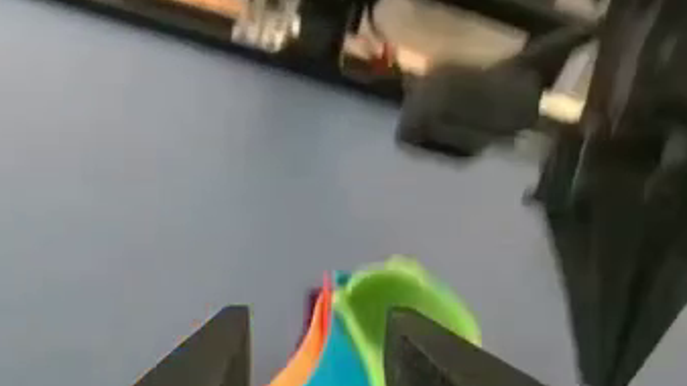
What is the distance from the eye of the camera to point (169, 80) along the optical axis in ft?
1.86

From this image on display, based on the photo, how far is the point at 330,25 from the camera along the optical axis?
2.184ft

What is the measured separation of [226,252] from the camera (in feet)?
1.32

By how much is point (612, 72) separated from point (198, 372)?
0.22 meters

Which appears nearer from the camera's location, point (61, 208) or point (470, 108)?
point (470, 108)

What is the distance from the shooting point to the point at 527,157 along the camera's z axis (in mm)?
669

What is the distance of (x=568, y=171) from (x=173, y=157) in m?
0.29

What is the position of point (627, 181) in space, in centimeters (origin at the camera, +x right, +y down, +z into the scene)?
(9.8, -0.4, 24.5)

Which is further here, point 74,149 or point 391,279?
point 74,149

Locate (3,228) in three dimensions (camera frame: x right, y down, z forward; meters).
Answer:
(-0.195, 0.020, 0.354)

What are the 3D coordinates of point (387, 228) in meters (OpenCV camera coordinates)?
(0.030, 0.026, 0.484)

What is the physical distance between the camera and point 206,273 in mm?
381

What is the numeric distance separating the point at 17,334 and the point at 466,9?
87.1 centimetres

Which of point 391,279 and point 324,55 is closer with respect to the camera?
point 391,279

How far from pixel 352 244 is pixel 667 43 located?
0.25 meters

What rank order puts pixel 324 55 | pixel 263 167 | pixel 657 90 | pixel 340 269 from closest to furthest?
pixel 657 90, pixel 340 269, pixel 263 167, pixel 324 55

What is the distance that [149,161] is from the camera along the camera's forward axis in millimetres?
455

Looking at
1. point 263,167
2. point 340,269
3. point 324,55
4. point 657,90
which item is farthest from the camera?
point 324,55

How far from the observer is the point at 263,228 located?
0.43m

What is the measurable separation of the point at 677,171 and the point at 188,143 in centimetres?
35.2

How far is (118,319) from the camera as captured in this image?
1.085 ft

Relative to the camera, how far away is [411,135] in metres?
0.26

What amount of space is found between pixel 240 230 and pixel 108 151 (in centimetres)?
11.5
